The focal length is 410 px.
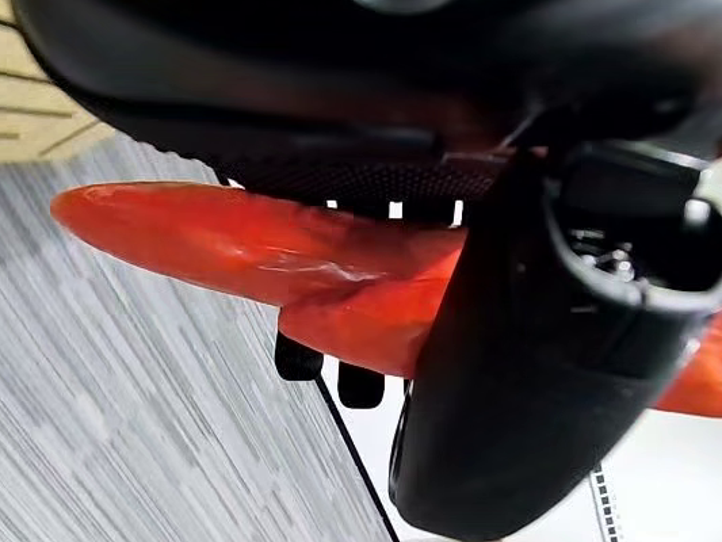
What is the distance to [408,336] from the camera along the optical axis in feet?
0.33

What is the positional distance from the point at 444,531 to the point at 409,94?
85 millimetres

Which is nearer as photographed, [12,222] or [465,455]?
[465,455]

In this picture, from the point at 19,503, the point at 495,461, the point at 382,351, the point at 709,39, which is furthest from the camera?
the point at 19,503

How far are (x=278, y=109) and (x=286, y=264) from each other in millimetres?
54

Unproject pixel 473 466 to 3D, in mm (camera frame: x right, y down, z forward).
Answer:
(22, 38, 74)

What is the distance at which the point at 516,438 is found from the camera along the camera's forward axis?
6.8 cm

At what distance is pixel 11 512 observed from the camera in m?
0.69

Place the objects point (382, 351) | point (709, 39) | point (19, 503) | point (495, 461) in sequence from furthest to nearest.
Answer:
point (19, 503) → point (382, 351) → point (495, 461) → point (709, 39)

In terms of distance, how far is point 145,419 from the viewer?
1.02 m

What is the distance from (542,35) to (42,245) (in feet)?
3.73

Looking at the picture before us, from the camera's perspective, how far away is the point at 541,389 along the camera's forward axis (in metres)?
0.06

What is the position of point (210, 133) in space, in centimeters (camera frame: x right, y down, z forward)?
(-2.2, -2.0, 6.6)

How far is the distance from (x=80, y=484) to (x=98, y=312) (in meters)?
0.38

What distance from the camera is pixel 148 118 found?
0.07m

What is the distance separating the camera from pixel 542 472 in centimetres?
7.0

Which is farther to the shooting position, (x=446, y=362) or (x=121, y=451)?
(x=121, y=451)

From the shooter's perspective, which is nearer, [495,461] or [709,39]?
[709,39]

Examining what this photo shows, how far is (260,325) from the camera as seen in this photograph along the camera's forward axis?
173.8 centimetres

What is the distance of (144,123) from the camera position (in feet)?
0.22

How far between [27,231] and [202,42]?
1099mm

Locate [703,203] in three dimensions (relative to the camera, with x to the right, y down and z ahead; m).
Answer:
(0.052, -0.010, 0.059)

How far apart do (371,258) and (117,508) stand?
1033mm
